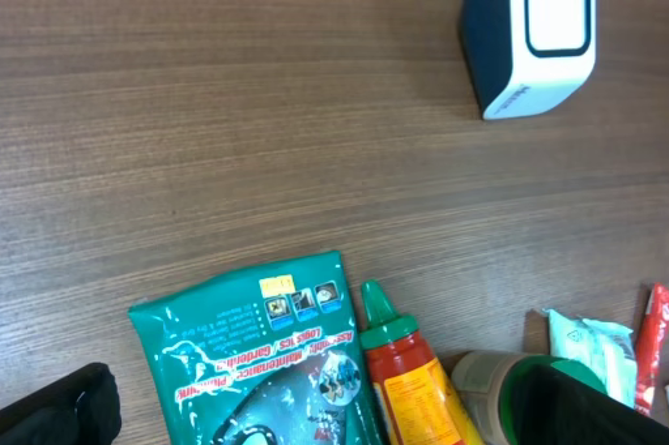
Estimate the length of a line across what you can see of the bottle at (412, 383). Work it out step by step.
Actual size: about 4.5 cm
Opposite edges: (379, 402), (441, 368)
Size in the image = sqrt((441 - 379)^2 + (402 - 368)^2) = 71 px
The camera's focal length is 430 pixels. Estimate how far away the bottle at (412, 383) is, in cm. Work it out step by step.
Distance = focal length * actual size / size in the image = 430 * 4.5 / 71 = 27.3 cm
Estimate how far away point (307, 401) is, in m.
0.267
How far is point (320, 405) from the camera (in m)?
0.270
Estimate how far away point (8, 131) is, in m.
0.263
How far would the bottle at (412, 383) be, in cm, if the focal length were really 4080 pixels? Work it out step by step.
Distance = focal length * actual size / size in the image = 4080 * 4.5 / 71 = 258.6 cm
